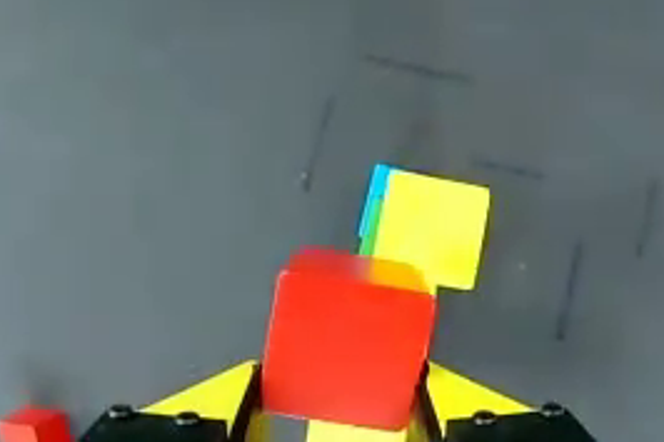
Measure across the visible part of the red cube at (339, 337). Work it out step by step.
Physical span ≈ 3.0 cm
Opposite edges: (271, 326), (428, 353)
Span in the image = sqrt((428 - 271)^2 + (353 - 326)^2) = 159 px
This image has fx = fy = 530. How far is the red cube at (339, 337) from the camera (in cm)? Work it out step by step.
Depth = focal length * physical span / span in the image = 530 * 3.0 / 159 = 10.0 cm
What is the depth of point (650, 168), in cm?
22.6
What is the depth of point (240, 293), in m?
0.24
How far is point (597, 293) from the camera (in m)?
0.23
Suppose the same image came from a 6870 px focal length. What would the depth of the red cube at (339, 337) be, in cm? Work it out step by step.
Depth = focal length * physical span / span in the image = 6870 * 3.0 / 159 = 129.6 cm
